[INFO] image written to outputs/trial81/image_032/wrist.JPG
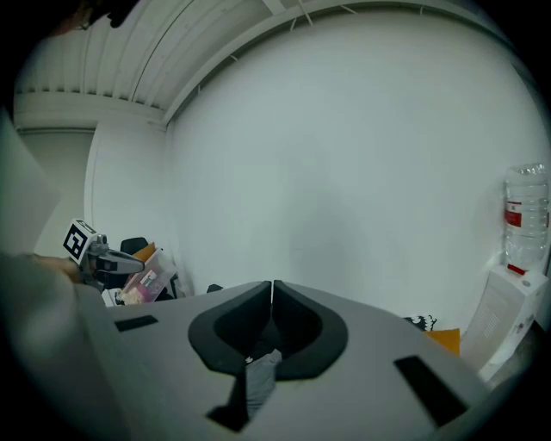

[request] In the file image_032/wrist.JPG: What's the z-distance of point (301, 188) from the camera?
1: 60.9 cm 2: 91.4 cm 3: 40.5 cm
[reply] 1
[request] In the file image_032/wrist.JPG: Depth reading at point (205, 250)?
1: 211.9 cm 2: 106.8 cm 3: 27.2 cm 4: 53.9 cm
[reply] 2
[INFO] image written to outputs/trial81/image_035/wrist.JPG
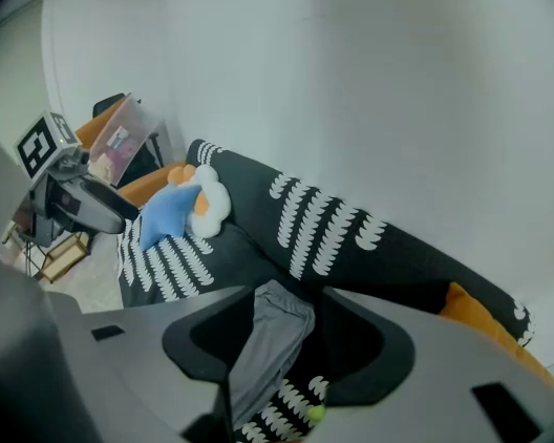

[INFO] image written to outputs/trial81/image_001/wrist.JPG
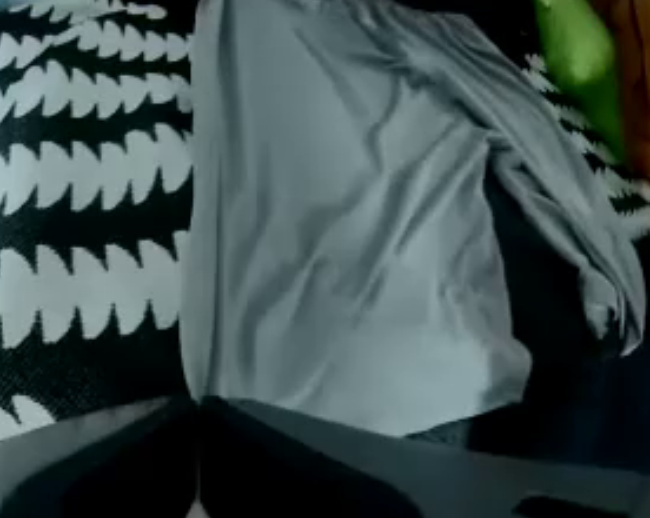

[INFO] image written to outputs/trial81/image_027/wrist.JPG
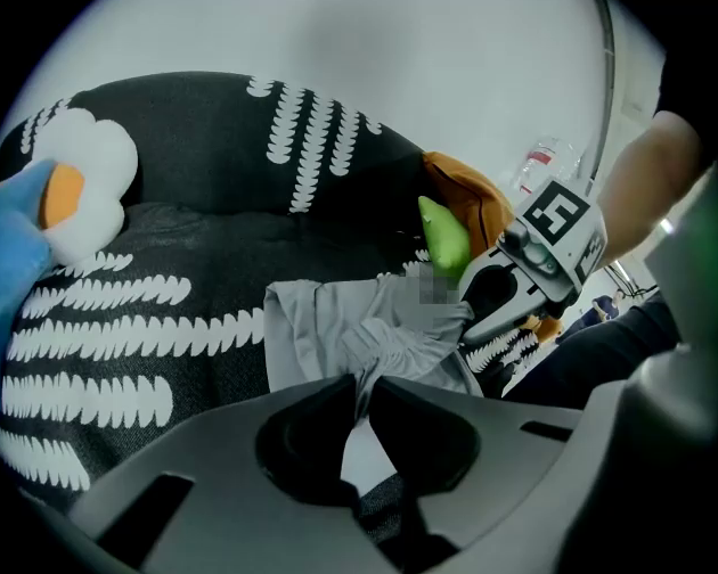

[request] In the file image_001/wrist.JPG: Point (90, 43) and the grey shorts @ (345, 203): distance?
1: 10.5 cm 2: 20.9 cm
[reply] 2
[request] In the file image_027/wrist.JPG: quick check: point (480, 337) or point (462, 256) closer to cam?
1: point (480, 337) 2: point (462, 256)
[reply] 1
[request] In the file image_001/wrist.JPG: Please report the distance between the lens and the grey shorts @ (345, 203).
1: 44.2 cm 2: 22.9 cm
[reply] 2
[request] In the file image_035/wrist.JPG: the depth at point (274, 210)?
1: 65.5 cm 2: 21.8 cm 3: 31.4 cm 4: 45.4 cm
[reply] 4
